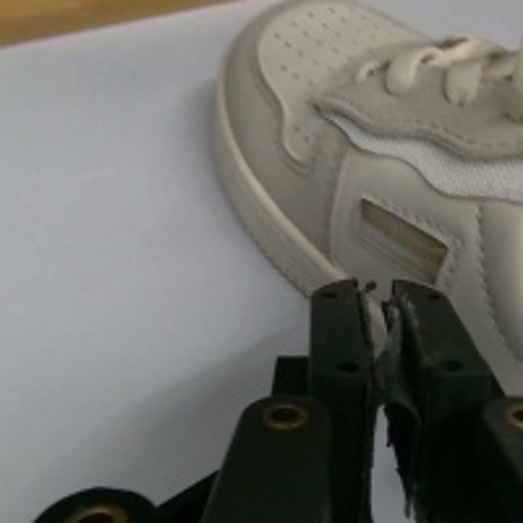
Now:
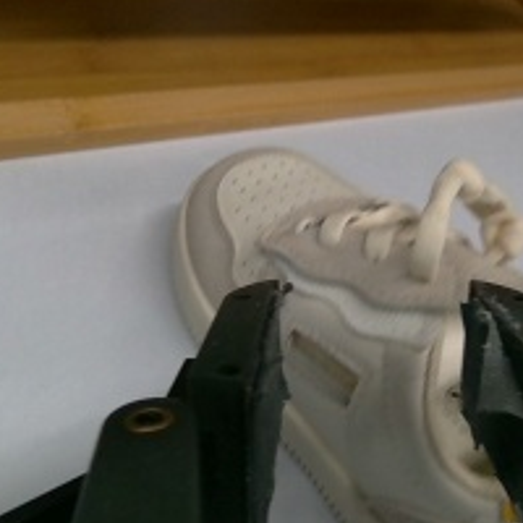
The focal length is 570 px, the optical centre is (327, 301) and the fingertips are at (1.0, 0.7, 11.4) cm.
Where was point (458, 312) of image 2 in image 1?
out of view
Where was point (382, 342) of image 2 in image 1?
[475, 201]
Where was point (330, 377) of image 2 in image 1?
[410, 252]
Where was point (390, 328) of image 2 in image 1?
[486, 182]
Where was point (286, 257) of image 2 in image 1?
[347, 113]
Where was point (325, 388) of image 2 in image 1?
[404, 264]
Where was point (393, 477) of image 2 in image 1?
[502, 363]
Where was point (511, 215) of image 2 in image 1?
out of view
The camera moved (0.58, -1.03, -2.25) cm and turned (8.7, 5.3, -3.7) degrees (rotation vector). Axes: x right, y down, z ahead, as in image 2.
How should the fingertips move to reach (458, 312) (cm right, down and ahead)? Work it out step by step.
In image 1: out of view, so can't triangulate
Depth ≈ 12.5 cm
Right of the camera = (x - centre x) * depth / focal length = (458 - 327) * 12.5 / 570 = 2.9 cm
Down from the camera = (y - centre y) * depth / focal length = (312 - 301) * 12.5 / 570 = 0.2 cm
Offset = (right, down, depth) - fingertips = (2.9, 0.2, 12.5) - (1.0, 0.7, 11.4) = (1.9, -0.5, 1.1) cm
Is that point where the fingertips would close? maybe
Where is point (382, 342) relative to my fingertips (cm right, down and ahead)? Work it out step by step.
In image 1: (475, 201)
Lens distortion: small
With the camera's turn undone = (475, 201) rotated by (-8.7, -5.3, 3.7) degrees = (421, 297)
Parallax in y = 297 - 342 = -45 px
Pixels from centre = 297 - 301 = -4 px
Depth = (focal length * move down - pixels from centre * move ahead) / parallax = (570 * (-1.03) - (-4) * (-2.25)) / (-45) = (-587.1 - 9) / (-45) = -596.1 / (-45) = 13.2 cm
Right of the camera = (x - centre x) * depth / focal length = (382 - 327) * 13.2 / 570 = 1.3 cm
Down from the camera = (y - centre y) * depth / focal length = (342 - 301) * 13.2 / 570 = 0.9 cm
Offset = (right, down, depth) - fingertips = (1.3, 0.9, 13.2) - (1.0, 0.7, 11.4) = (0.3, 0.2, 1.8) cm
Is that point where the fingertips would close? no
